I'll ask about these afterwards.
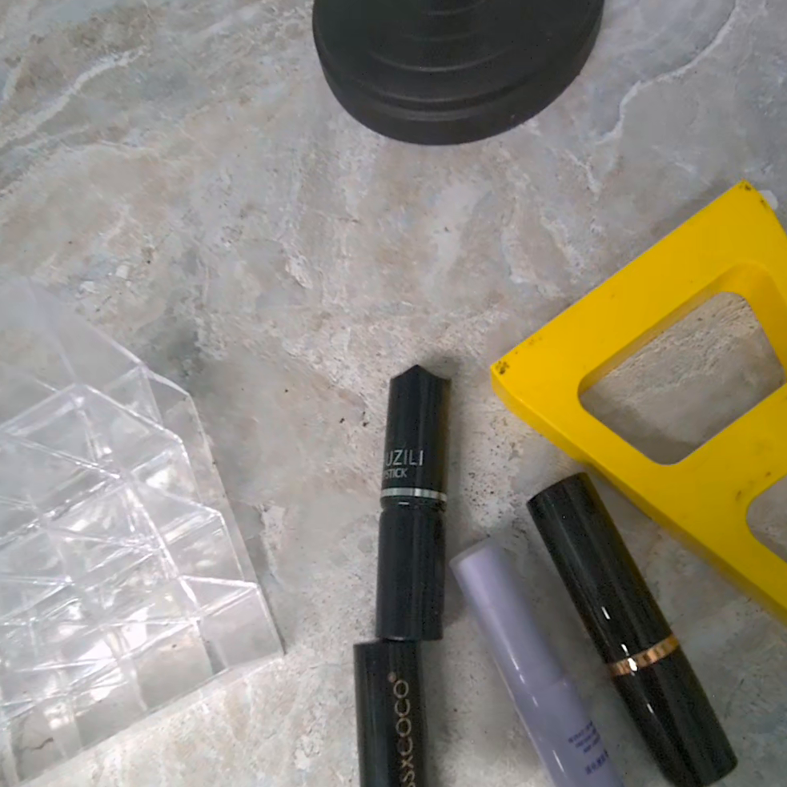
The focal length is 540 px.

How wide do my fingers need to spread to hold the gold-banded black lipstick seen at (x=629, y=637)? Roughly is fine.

Around 2 cm

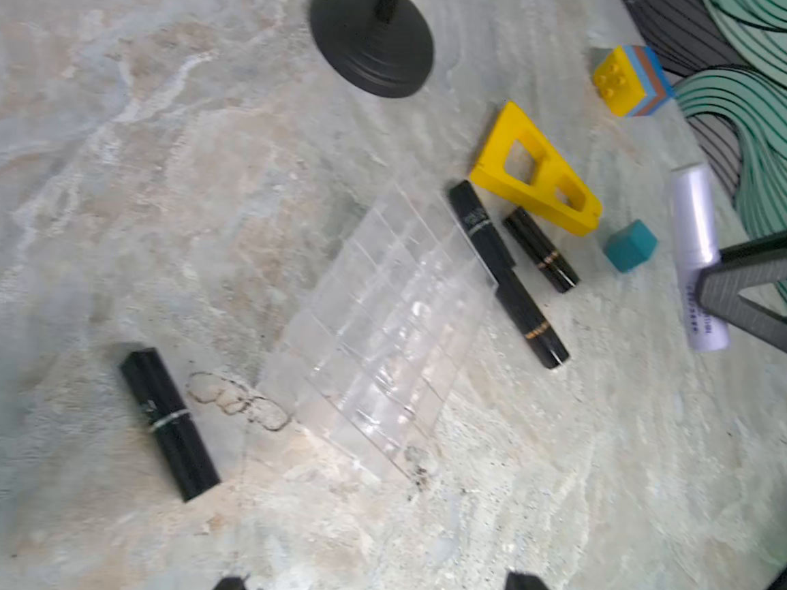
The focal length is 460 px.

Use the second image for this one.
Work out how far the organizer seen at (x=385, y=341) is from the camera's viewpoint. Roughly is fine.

Around 31 cm

